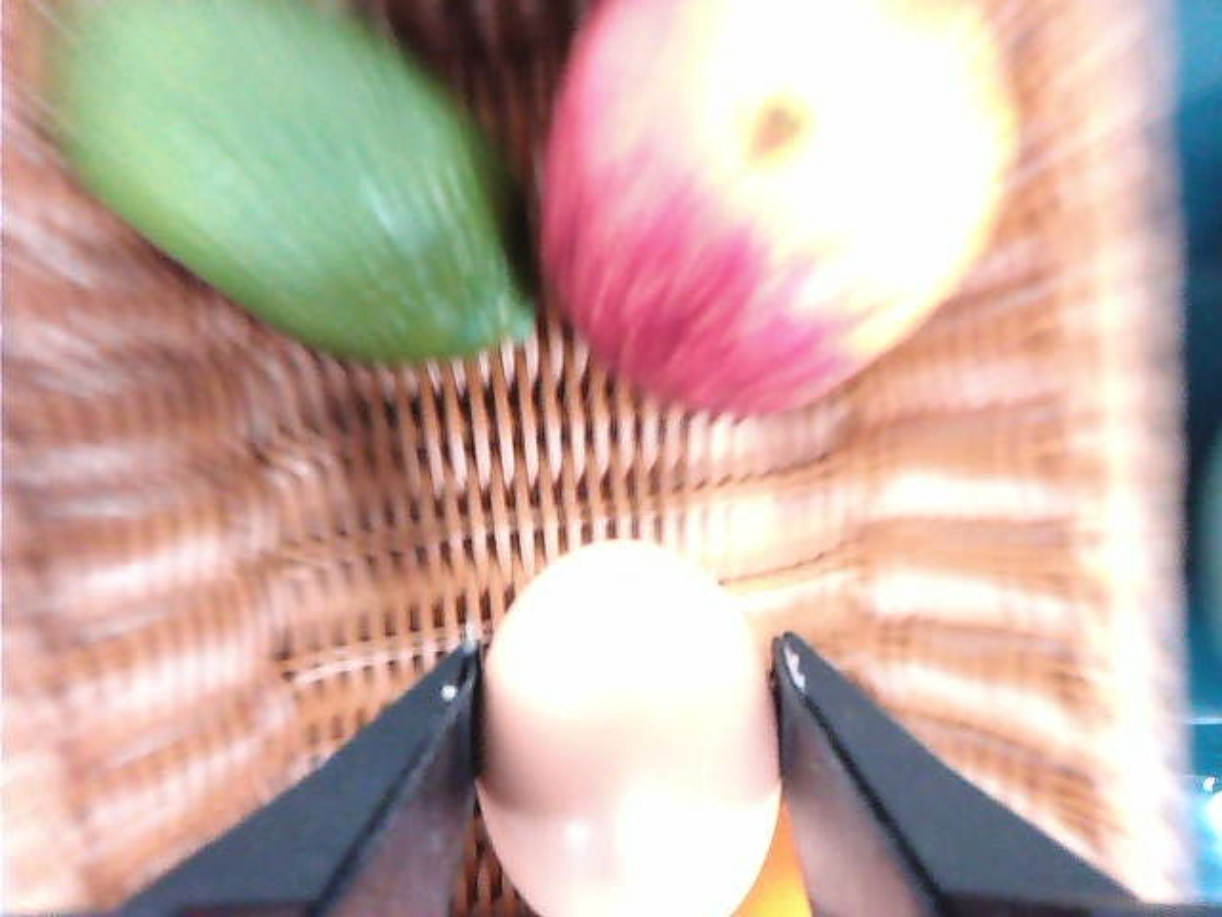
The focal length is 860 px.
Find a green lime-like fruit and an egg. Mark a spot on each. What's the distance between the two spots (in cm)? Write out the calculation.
Green lime-like fruit: pixel (270, 142), depth ≈ 13.2 cm
Egg: pixel (631, 784), depth ≈ 10.5 cm
Difference across the image ≈ 10.3 cm
Depth difference = 13.2 − 10.5 = 2.7 cm
Distance = √(difference across the image² + depth difference²) = √(10.3² + 2.7²) = 10.6 cm
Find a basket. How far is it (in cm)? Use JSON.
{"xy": [256, 526], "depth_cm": 18.3}
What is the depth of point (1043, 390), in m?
0.154
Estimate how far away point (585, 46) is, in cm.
13.1
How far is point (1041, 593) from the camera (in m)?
0.160
